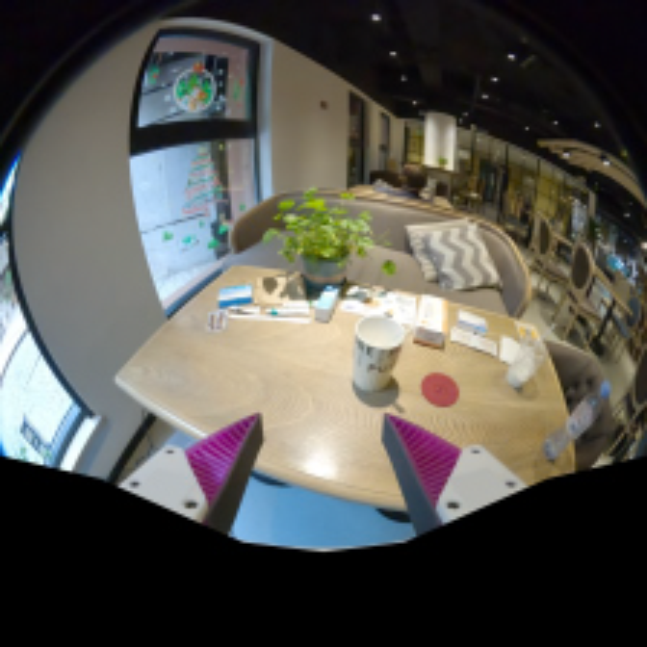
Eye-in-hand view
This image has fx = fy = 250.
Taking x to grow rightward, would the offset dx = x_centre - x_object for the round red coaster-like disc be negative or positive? negative
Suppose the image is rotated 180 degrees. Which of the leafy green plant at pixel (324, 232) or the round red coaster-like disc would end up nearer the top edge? the round red coaster-like disc
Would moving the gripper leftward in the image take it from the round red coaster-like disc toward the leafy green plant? yes
